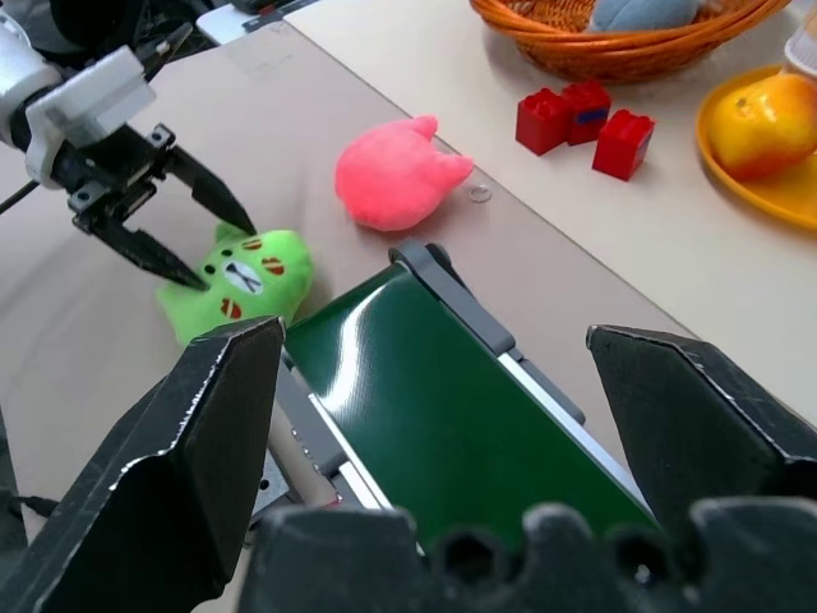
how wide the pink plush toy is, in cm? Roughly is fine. About 8 cm, judging by the image.
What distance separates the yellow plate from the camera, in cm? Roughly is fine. Roughly 36 cm.
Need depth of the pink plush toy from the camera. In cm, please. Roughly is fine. The pink plush toy sits about 35 cm away.
